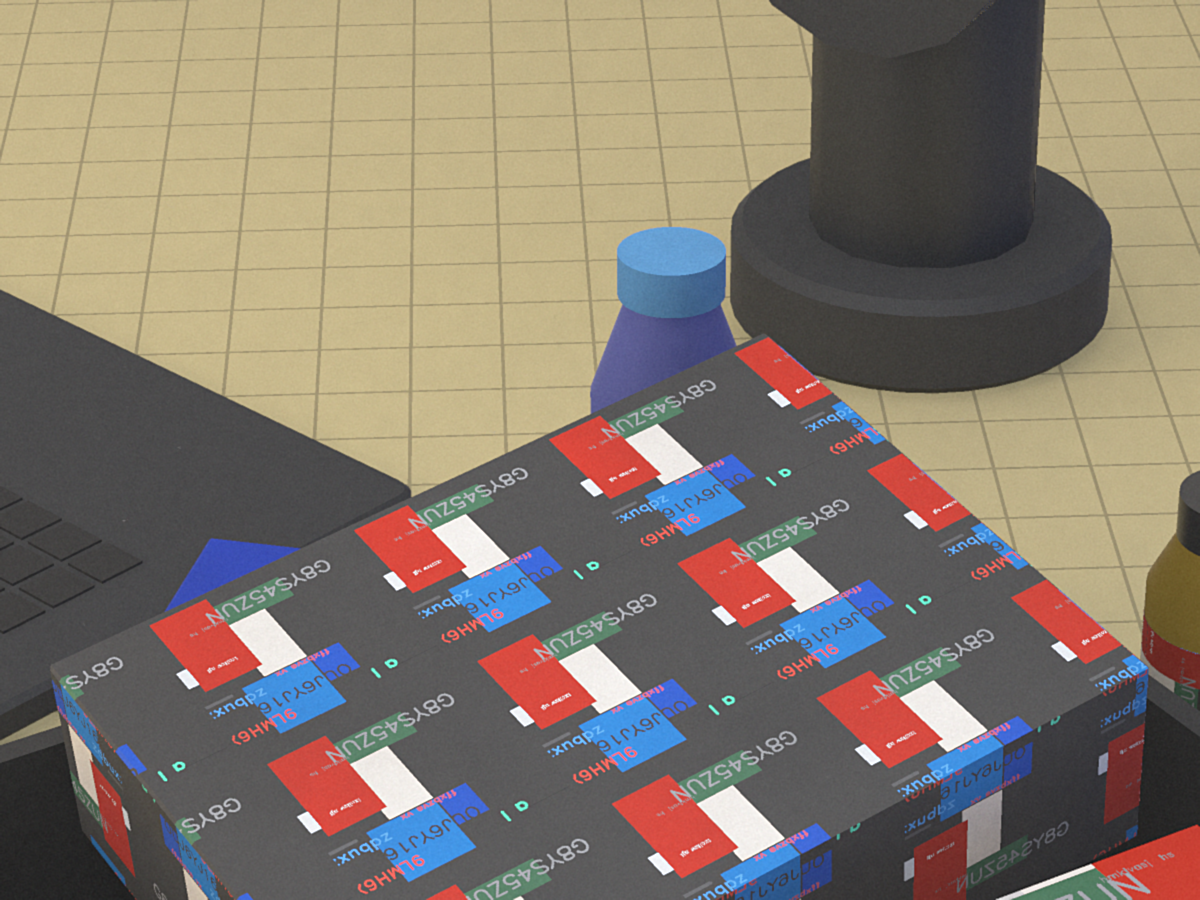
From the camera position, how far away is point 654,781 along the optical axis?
850 millimetres

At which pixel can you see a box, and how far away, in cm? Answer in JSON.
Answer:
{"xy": [623, 683], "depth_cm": 87.5}

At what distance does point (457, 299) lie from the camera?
130.1 centimetres

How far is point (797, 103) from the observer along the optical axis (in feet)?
4.737

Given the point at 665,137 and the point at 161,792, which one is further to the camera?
the point at 665,137

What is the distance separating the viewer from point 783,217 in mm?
1276

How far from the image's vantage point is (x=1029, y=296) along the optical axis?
4.028ft

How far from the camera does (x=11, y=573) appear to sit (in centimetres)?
111.9

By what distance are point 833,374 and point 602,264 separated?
0.121m

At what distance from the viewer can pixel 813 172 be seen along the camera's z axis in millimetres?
1262

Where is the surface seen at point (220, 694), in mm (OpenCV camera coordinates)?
(-90, 58, 878)

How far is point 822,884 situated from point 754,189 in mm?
493

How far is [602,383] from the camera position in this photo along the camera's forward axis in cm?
102.7

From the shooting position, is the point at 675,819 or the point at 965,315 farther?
the point at 965,315

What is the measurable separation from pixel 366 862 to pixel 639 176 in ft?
1.935

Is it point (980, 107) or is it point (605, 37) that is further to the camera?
point (605, 37)

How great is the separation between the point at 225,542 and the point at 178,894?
0.209 m

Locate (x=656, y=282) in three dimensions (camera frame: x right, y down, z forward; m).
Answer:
(0.015, -0.045, 1.003)
